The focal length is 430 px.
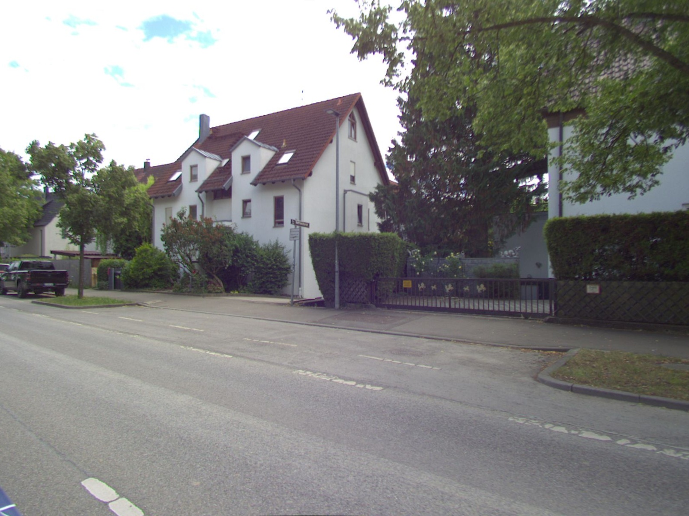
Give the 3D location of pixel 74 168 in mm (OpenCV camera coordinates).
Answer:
(-11511, -3730, 17516)

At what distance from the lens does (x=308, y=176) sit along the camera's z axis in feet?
71.4

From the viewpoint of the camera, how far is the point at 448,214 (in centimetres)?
1962

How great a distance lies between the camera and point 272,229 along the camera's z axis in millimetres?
22845

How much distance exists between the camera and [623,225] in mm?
9236

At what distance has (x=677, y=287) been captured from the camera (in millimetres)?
8821

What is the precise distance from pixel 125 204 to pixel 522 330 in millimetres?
16023

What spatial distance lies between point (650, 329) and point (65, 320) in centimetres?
1450

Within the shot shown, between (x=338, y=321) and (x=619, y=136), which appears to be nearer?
(x=619, y=136)

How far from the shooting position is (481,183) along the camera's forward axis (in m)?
18.5

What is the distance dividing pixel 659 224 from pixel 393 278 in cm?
631

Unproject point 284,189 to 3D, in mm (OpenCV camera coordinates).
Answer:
(-3161, -3519, 22443)

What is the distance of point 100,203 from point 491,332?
15.0 metres

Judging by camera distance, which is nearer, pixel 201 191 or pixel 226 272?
pixel 226 272

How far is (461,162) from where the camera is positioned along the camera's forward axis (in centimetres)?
1944

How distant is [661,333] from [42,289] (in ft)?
79.7

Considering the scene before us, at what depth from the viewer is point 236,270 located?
22272mm

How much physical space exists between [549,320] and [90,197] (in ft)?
51.6

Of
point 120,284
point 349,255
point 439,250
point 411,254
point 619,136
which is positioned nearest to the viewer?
point 619,136

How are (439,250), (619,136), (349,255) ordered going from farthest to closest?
(439,250)
(349,255)
(619,136)

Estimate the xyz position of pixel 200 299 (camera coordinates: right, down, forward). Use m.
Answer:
(-6.20, 1.75, 18.04)

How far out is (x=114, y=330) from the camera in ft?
32.9
